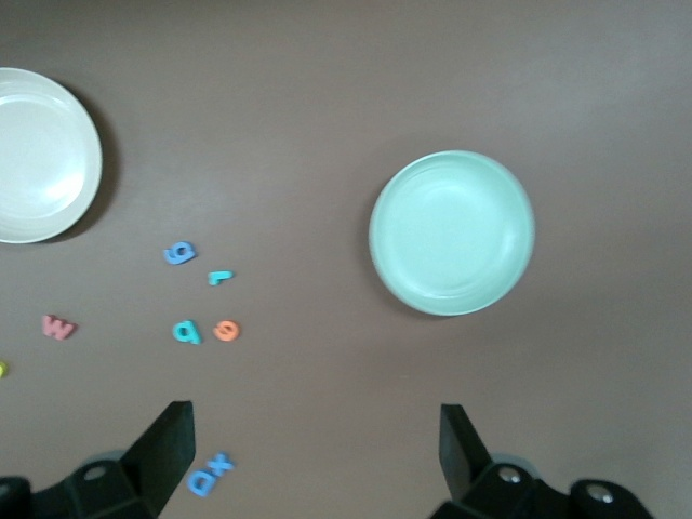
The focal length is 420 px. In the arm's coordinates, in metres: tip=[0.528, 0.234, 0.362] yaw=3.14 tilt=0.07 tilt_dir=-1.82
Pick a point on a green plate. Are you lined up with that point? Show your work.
Green plate: at (452, 216)
Spot straight below the gripper: (332, 294)
Error right in the image ~ 0.153 m
Error up in the image ~ 0.096 m
Image right, in the arm's axes = (cos(yaw), sin(yaw)) = (cos(3.14), sin(3.14)) = (-1.000, 0.002)
Image up, in the arm's axes = (-sin(yaw), cos(yaw)) = (-0.002, -1.000)
Move = error right * image right + error up * image up = 0.153 * (-1.000, 0.002) + 0.096 * (-0.002, -1.000) = (-0.153, -0.096) m
Goal = tip + move = (0.528, 0.234) + (-0.153, -0.096) = (0.375, 0.138) m
Length of the move = sqrt((-0.153)**2 + (-0.096)**2) = 0.181 m
Lined up (within 0.02 m)? 0.181 >= 0.02, so no
